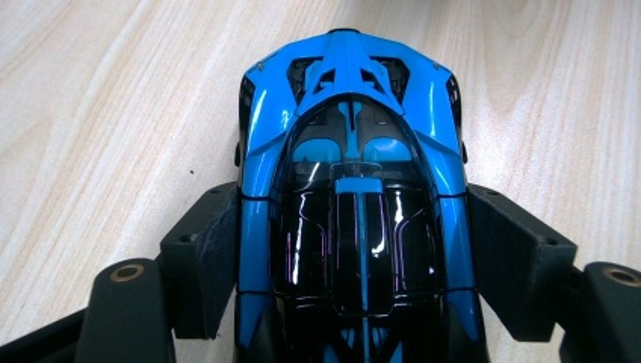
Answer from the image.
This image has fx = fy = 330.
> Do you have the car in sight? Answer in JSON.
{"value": true}
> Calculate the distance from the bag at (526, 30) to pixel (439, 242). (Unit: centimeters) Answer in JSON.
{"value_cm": null}
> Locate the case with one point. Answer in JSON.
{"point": null}
